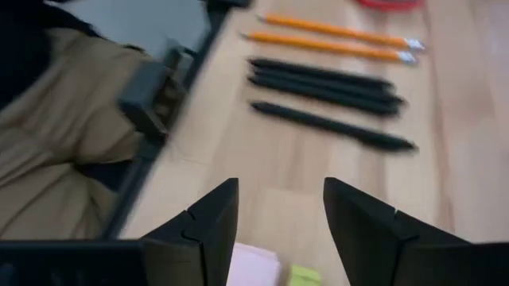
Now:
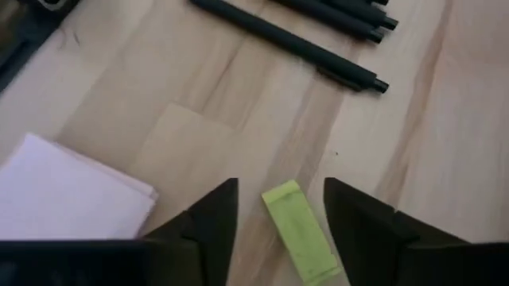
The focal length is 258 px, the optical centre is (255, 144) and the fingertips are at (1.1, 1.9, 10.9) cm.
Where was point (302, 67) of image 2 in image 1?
[349, 141]
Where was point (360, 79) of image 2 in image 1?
[393, 143]
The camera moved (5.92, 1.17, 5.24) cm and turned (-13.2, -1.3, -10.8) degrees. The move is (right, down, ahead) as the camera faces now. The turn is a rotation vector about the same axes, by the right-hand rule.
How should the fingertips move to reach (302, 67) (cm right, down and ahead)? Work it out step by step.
Match in image 1: (349, 141)
Lens distortion: small
Corrected for the turn = (349, 141) rotated by (13.2, 1.3, 10.8) degrees = (362, 100)
Shift in x = 362 - 302 = 60 px
Pixels from centre = 362 - 255 = 107 px
Depth = (focal length * move right - pixels from centre * move ahead) / shift = (258 * 5.92 - 107 * 5.24) / 60 = (1527.36 - 560.68) / 60 = 966.68 / 60 = 16.1 cm
Right of the camera = (x - centre x) * depth / focal length = (302 - 255) * 16.1 / 258 = 2.9 cm
Down from the camera = (y - centre y) * depth / focal length = (67 - 144) * 16.1 / 258 = -4.8 cm
From the fingertips = (right, down, depth) - fingertips = (2.9, -4.8, 16.1) - (1.1, 1.9, 10.9) = (1.8, -6.7, 5.2) cm
Between the fingers? no
